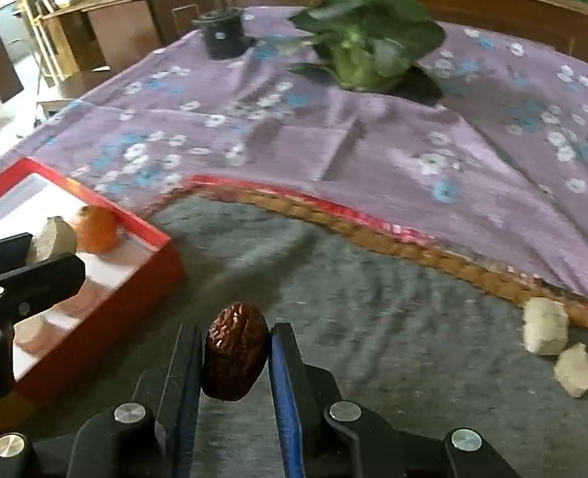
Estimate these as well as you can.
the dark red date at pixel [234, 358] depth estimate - 4.3 in
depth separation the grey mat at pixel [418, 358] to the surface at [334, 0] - 5.6 in
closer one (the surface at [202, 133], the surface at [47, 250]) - the surface at [47, 250]
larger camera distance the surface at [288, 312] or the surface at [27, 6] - the surface at [27, 6]
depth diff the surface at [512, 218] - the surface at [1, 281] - 5.2 in
